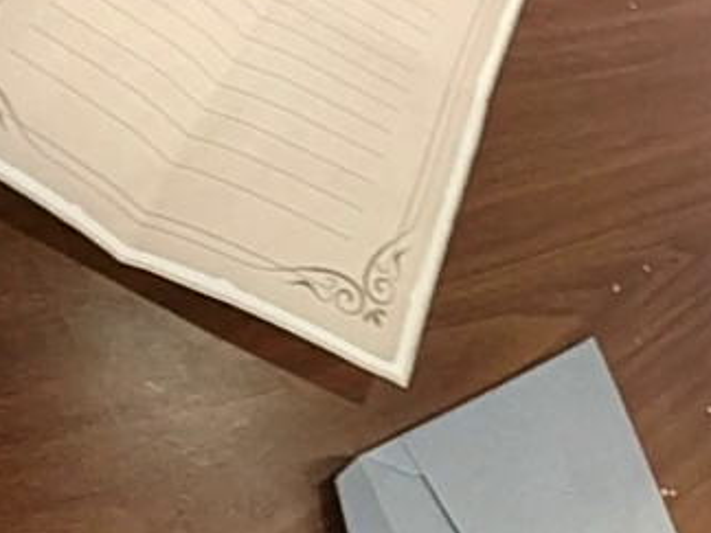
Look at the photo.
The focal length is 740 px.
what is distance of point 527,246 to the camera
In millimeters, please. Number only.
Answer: 285
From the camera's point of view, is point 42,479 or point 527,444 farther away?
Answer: point 527,444
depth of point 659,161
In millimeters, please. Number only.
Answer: 330
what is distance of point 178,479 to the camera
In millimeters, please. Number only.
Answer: 213
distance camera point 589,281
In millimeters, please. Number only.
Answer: 292
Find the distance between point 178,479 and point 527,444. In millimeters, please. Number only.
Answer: 125
